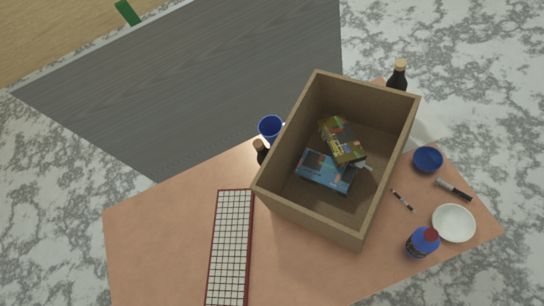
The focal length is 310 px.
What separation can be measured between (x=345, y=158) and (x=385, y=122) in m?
0.20

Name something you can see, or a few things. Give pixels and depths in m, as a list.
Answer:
- bolt (452, 188): 0.869 m
- box (340, 141): 0.906 m
- keyboard (231, 249): 0.945 m
- pen (403, 201): 0.895 m

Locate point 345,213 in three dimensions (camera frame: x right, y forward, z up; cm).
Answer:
(21.8, 92.4, -18.0)

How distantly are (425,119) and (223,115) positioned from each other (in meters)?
0.87

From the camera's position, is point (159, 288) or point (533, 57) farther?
point (533, 57)

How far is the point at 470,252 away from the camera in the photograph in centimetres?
142.8

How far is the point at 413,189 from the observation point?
0.91 meters

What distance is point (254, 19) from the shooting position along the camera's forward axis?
43.65 inches

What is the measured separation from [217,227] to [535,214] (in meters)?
1.46

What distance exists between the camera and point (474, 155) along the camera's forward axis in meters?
1.61

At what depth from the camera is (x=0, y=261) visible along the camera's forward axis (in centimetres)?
201.7

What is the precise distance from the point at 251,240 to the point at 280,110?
832mm

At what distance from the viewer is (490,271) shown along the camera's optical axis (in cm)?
138.0

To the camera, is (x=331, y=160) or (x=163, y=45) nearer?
(x=331, y=160)

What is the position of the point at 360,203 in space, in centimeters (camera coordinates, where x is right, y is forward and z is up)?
(26.4, 92.6, -15.0)

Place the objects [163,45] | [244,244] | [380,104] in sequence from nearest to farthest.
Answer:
[380,104], [244,244], [163,45]

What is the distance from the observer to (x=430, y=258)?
2.710 ft

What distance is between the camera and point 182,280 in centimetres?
95.7
